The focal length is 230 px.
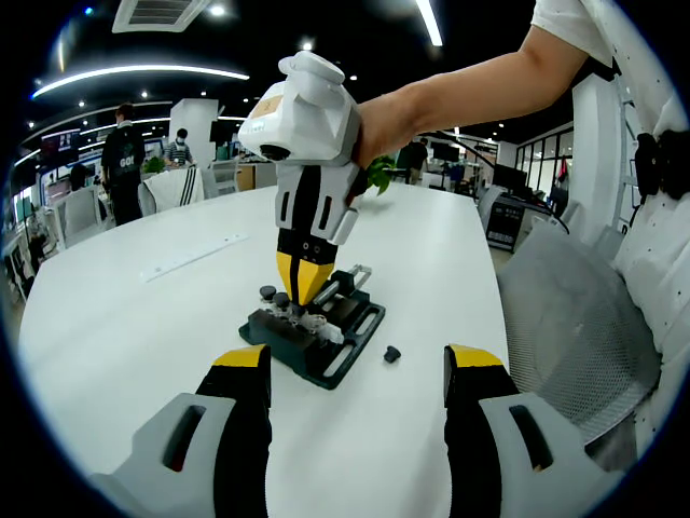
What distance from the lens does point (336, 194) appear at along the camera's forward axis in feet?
0.57

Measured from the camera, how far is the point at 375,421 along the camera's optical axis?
164mm

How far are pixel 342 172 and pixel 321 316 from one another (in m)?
0.14

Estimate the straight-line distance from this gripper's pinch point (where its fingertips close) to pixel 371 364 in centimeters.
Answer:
13.3

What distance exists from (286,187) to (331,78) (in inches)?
4.15

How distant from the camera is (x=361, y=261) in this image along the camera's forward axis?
460 millimetres

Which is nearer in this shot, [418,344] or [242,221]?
[418,344]

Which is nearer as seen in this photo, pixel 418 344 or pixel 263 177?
pixel 418 344

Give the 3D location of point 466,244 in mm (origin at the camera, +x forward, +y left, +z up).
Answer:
(605, -328, 21)

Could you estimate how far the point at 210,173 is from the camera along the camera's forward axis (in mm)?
993

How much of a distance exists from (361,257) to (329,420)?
0.35m

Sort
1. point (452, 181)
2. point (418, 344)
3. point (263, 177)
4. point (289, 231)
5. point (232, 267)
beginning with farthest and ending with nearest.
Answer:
1. point (263, 177)
2. point (452, 181)
3. point (232, 267)
4. point (418, 344)
5. point (289, 231)

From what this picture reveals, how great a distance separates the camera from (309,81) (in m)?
0.12

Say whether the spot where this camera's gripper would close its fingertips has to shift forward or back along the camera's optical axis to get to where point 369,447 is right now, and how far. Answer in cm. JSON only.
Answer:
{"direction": "forward", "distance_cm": 2.3}

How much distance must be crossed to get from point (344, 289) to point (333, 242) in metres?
0.14

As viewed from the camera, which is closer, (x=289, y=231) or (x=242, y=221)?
(x=289, y=231)

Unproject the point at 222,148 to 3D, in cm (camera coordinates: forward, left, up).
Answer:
(334.7, 235.7, 186.4)

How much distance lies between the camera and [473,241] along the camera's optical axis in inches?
25.21

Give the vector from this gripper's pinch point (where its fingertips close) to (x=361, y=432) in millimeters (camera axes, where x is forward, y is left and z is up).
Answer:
(38, -4, -99)

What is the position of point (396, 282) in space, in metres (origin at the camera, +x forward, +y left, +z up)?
(0.395, -0.076, -0.054)

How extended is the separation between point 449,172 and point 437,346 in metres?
4.80

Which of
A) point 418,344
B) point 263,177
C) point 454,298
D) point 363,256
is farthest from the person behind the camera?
point 263,177

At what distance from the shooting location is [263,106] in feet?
0.42

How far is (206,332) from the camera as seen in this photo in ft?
0.78

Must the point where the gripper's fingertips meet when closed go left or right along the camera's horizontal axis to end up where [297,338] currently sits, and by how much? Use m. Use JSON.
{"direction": "left", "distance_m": 0.056}

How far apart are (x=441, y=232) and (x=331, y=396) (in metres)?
0.62

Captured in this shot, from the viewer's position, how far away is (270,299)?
230 millimetres
